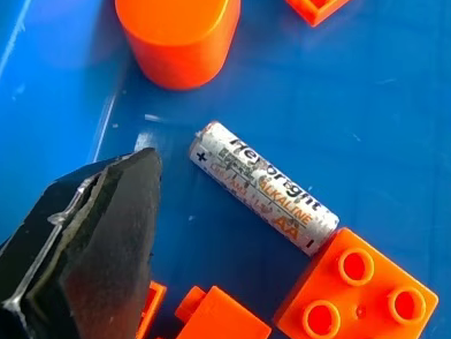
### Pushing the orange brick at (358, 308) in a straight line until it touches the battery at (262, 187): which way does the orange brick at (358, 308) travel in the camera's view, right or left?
left

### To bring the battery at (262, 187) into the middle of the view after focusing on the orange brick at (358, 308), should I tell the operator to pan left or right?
left

